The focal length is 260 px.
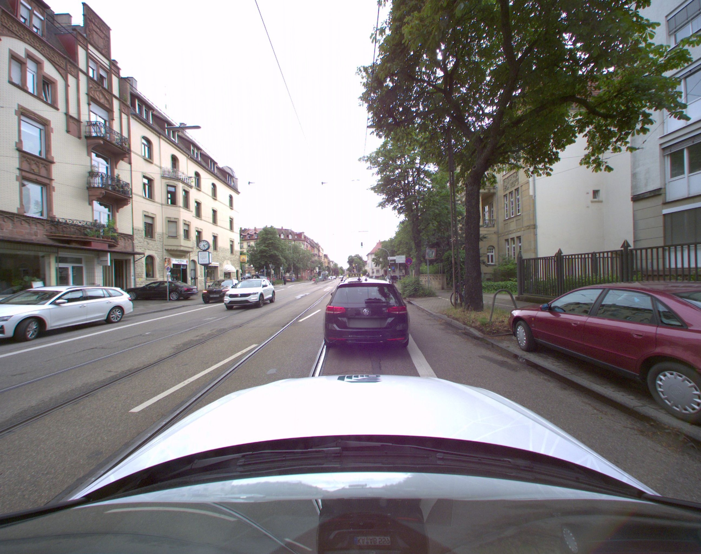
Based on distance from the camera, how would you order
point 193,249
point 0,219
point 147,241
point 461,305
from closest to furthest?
point 461,305, point 0,219, point 147,241, point 193,249

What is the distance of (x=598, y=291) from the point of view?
3887mm

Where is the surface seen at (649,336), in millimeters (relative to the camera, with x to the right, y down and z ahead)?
(3452, 707, 3078)

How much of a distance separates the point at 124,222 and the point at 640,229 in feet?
109

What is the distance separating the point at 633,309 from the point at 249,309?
12.7 m

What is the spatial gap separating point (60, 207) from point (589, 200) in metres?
36.8

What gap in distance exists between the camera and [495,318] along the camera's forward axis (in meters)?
7.88

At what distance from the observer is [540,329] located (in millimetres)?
4899

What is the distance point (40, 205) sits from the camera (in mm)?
17195

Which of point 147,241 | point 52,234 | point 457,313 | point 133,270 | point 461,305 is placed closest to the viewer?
point 457,313

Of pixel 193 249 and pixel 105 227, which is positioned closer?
pixel 105 227

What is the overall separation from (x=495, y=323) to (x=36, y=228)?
23510 millimetres

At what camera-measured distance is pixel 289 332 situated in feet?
23.5

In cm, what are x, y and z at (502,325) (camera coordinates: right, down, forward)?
(406, 137, 723)

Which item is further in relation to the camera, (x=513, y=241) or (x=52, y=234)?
(x=513, y=241)

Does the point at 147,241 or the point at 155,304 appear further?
the point at 147,241

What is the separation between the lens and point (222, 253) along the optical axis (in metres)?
36.9

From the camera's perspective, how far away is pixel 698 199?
10664 mm

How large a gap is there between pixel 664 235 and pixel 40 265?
3645 cm

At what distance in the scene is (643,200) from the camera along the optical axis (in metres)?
12.7

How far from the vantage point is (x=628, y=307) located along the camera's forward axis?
3773 millimetres

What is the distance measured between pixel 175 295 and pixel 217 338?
16.4 metres

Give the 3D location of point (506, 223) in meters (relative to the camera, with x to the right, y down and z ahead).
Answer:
(13.68, -4.71, 23.82)
